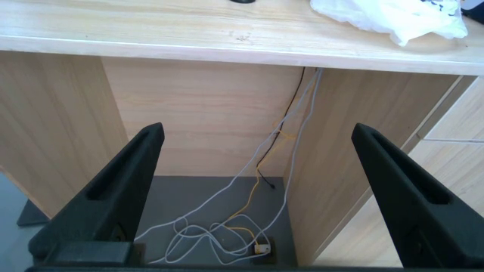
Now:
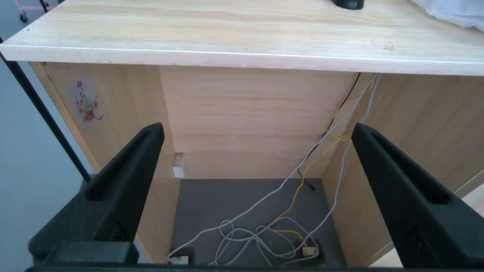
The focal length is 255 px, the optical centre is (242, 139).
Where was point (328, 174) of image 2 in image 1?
[286, 173]
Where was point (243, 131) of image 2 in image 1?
[196, 127]
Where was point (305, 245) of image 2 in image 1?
[256, 242]
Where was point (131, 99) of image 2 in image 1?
[47, 89]
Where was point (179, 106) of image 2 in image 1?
[128, 101]
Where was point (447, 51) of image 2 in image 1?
[286, 42]
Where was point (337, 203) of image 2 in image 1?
[292, 202]
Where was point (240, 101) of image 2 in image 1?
[188, 97]
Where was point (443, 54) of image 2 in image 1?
[279, 44]
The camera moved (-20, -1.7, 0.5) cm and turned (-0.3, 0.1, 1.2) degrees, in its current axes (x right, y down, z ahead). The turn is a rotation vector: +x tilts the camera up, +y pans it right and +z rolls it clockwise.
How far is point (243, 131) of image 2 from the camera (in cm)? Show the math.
Match in image 1: (196, 127)
Lens distortion: small
Corrected for the turn = (196, 127) rotated by (0.3, -0.1, -1.2) degrees = (195, 127)
Disparity in x = 195 - 243 = -48 px
Pixels from centre = 195 - 242 = -47 px
Depth = (focal length * move right - pixels from centre * move ahead) / disparity = (255 * (-20) - (-47) * 0.5) / (-48) = (-5100 - (-23.5)) / (-48) = -5076.5 / (-48) = 105.8 cm
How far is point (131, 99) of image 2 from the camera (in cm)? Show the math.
Match in image 1: (47, 89)
Lens distortion: small
Corrected for the turn = (47, 89) rotated by (0.3, -0.1, -1.2) degrees = (45, 92)
Disparity in x = 45 - 131 = -86 px
Pixels from centre = 45 - 242 = -197 px
Depth = (focal length * move right - pixels from centre * move ahead) / disparity = (255 * (-20) - (-197) * 0.5) / (-86) = (-5100 - (-98.5)) / (-86) = -5001.5 / (-86) = 58.2 cm
